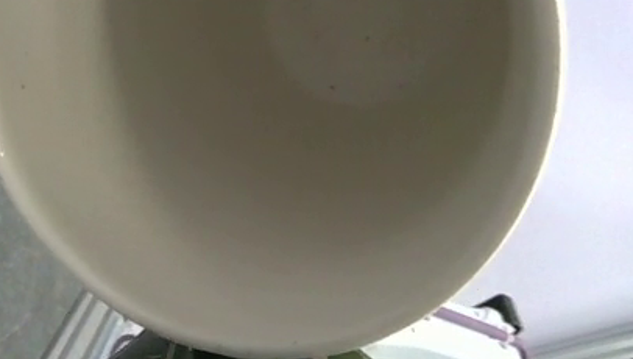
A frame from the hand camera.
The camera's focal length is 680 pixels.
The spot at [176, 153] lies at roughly 117 mm from the camera.
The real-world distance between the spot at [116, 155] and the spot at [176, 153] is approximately 12 mm.
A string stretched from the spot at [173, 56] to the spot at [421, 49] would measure 44 mm.
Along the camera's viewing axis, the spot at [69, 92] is 104 mm out.
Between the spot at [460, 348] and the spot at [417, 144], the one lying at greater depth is the spot at [460, 348].
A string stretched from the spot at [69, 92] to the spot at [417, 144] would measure 57 mm.
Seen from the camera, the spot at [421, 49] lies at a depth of 118 mm.
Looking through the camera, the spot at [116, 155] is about 109 mm away.
